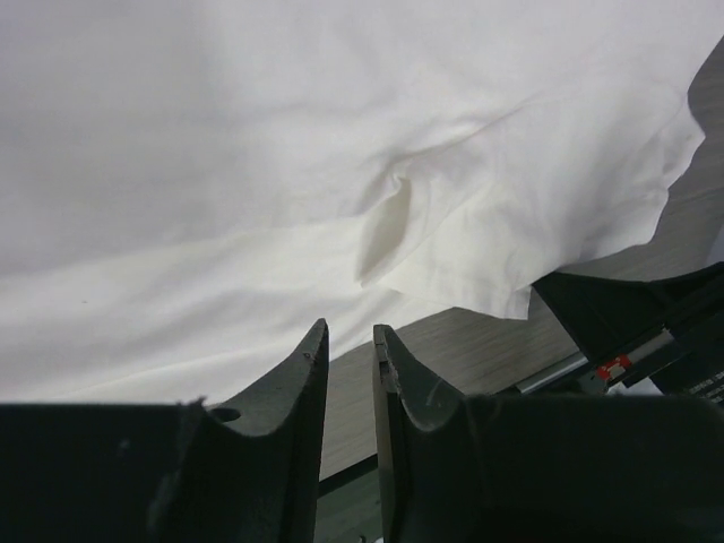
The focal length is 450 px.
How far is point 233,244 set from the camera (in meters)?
0.204

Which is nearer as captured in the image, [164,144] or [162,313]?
[164,144]

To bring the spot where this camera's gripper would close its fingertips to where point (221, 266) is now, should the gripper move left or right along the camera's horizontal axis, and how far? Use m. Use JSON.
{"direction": "left", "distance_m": 0.063}

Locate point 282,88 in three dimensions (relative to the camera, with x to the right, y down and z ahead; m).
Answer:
(-0.033, -0.076, 0.182)

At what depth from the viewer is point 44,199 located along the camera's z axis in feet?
0.523

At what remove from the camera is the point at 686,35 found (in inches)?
11.62

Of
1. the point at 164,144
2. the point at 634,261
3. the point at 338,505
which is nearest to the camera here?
the point at 164,144

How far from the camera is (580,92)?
0.918ft

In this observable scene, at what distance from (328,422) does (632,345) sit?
20.8 centimetres

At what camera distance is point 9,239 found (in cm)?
16.0

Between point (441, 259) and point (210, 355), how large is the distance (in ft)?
0.476

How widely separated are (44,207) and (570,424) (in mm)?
187

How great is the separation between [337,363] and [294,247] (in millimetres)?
96

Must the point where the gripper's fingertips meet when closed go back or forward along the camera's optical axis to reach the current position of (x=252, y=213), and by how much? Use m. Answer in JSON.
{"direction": "forward", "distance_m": 0.052}

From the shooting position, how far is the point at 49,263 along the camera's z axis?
17.0 centimetres

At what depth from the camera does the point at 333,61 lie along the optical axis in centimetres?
18.7

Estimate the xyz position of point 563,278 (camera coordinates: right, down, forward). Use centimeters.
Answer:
(14.9, 0.4, 32.8)

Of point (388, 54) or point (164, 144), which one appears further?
point (388, 54)

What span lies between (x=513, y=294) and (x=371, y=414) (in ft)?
0.454

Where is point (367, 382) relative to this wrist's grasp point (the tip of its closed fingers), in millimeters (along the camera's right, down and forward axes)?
(6, 57, 158)

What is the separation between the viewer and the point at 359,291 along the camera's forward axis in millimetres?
258

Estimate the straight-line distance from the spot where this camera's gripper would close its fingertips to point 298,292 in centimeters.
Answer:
9.2

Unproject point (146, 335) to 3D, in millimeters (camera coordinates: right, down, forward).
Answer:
(-100, 28, 204)

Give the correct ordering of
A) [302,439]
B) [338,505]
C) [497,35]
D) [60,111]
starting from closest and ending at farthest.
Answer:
[302,439] < [60,111] < [497,35] < [338,505]

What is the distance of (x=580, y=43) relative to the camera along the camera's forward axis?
26.2 centimetres

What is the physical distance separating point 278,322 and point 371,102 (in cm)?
12.1
